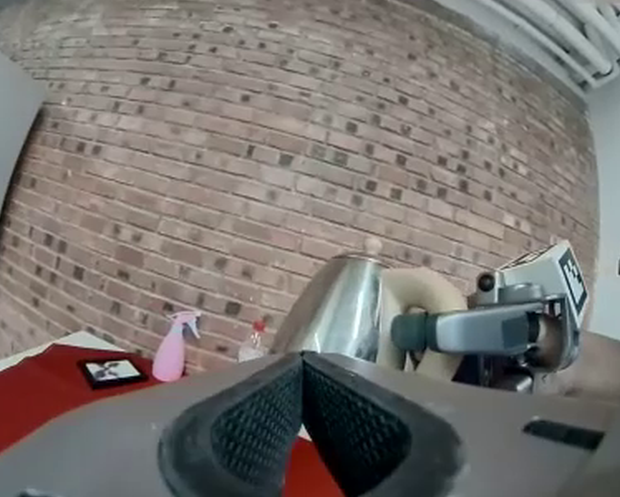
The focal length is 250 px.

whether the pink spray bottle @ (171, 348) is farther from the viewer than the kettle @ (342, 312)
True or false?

true

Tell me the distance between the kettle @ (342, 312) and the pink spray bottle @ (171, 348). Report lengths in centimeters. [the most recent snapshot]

Best guess: 55.9cm.

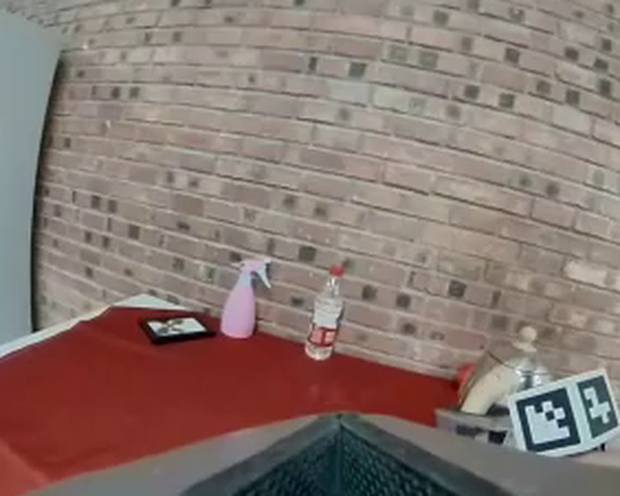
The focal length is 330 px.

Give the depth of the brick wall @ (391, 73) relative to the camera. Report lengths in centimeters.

It's 70.6cm away.

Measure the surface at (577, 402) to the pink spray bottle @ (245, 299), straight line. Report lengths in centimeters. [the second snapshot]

~67.2cm

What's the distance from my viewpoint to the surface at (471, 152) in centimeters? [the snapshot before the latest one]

It's roughly 78.4cm from the lens.

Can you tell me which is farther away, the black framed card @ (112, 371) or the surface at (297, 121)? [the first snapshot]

The surface at (297, 121) sits farther back.

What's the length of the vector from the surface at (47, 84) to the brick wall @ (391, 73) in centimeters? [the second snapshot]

Somewhere around 104.1cm.

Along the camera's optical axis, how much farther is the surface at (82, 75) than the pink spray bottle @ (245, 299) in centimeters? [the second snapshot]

13.2cm.

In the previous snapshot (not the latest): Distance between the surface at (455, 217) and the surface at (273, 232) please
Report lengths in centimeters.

Straight line: 58.2cm.

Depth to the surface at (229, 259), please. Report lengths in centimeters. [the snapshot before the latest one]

It's roughly 67.9cm from the lens.

